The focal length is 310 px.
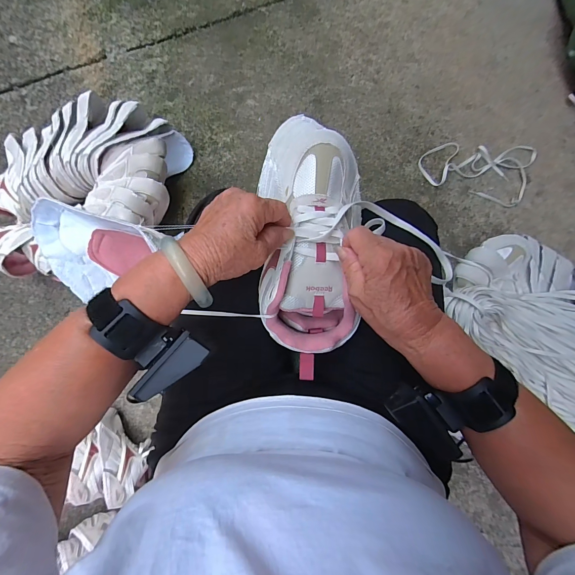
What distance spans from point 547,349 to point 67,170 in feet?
3.659

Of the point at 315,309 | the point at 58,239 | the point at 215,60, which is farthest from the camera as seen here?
the point at 215,60

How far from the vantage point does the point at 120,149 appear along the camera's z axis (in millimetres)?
714

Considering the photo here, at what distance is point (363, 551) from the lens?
18.4cm

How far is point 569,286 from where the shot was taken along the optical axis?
2.094 feet

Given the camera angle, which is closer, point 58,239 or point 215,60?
point 58,239

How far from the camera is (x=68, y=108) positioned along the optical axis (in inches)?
29.89

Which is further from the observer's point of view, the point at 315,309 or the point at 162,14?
the point at 162,14

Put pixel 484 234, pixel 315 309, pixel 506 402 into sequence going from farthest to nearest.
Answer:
pixel 484 234, pixel 315 309, pixel 506 402

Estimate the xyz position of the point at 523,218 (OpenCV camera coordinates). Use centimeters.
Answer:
(60.0, -17.5, 78.5)

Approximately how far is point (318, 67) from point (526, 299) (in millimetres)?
776

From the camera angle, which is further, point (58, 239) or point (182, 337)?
point (58, 239)

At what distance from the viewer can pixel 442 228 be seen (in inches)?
31.42

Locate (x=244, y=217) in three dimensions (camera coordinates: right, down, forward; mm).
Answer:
(-35, -57, 252)

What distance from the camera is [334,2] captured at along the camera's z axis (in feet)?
2.803

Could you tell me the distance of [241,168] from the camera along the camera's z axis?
845mm

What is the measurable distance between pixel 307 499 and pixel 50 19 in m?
1.356

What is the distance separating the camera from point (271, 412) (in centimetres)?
31.2

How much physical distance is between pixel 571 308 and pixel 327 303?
1.958 ft

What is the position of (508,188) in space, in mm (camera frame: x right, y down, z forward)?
(567, -253, 792)

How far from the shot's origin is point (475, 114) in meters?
0.812

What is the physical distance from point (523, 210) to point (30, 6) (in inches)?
59.28

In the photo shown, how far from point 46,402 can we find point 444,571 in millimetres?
266
